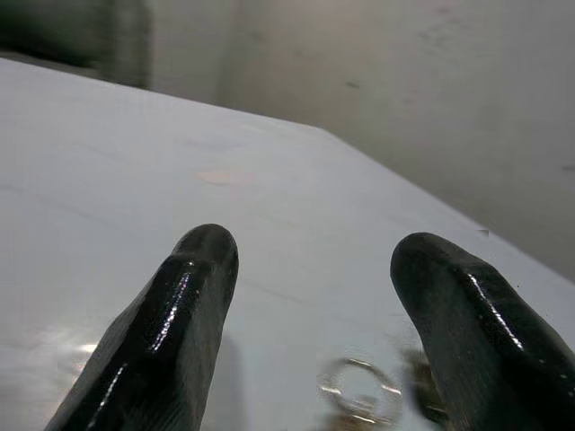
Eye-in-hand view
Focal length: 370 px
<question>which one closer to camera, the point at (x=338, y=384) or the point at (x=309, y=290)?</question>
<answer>The point at (x=338, y=384).</answer>
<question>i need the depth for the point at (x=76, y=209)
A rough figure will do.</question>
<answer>25 centimeters.</answer>
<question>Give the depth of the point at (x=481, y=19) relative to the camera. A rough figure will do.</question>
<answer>80 centimeters.</answer>
